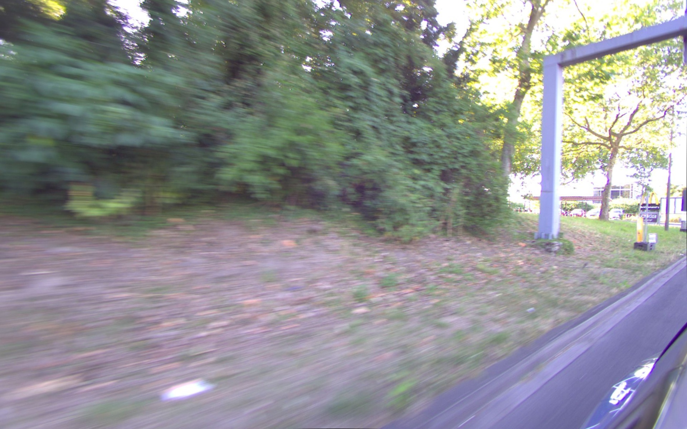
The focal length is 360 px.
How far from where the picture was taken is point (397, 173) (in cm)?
780

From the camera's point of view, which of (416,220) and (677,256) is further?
(677,256)

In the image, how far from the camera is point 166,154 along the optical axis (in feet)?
17.1

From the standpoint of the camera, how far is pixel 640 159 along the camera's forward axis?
113 feet

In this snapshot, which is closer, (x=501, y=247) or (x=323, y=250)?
(x=323, y=250)

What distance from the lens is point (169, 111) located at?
16.7 feet

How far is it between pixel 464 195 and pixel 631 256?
18.8 feet

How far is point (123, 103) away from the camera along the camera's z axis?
398 centimetres

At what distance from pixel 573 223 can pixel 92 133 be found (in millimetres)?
18140

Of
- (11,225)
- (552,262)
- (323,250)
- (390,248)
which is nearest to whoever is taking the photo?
(11,225)

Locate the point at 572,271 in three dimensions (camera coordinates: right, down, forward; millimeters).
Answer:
(5114, 1301, 7787)

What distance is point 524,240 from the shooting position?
10.6 m

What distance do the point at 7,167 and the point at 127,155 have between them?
63.3 inches

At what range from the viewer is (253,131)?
5.68m

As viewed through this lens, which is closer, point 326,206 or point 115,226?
point 115,226

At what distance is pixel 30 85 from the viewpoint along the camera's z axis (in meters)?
3.76

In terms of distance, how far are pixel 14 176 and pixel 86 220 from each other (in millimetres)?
868

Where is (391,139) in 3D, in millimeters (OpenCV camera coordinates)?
(1381, -1782, 9230)

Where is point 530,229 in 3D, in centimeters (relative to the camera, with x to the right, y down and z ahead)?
(656, 64, 1218)

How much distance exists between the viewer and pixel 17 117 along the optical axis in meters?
3.93

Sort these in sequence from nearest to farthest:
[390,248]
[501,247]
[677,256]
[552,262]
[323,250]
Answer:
[323,250]
[390,248]
[552,262]
[501,247]
[677,256]

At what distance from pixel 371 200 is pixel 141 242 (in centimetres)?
455

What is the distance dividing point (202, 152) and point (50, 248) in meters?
2.33
